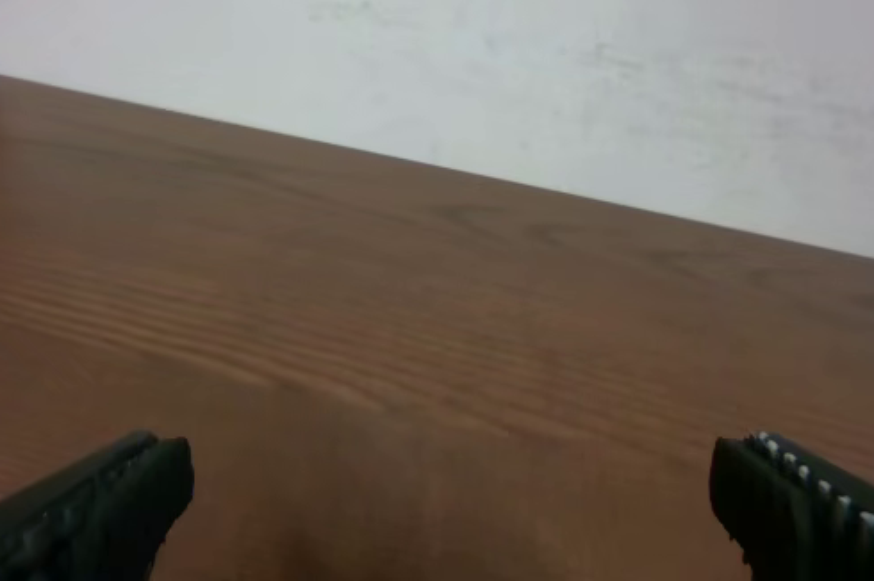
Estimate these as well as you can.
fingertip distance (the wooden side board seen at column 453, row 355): 11.5 inches
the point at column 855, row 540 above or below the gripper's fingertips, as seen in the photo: below
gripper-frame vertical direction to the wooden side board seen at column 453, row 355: down
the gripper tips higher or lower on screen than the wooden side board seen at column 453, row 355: lower
